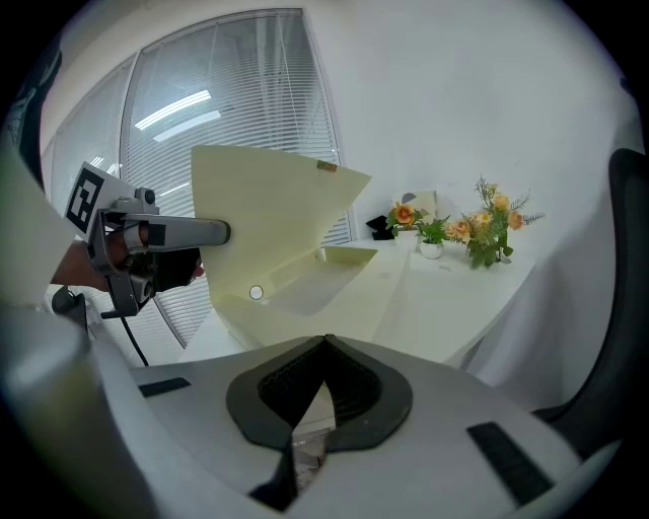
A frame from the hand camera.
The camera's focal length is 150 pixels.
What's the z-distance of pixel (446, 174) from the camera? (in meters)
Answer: 0.432 meters
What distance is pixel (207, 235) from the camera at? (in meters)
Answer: 0.115 meters
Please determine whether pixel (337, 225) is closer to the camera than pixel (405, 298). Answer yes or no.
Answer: No
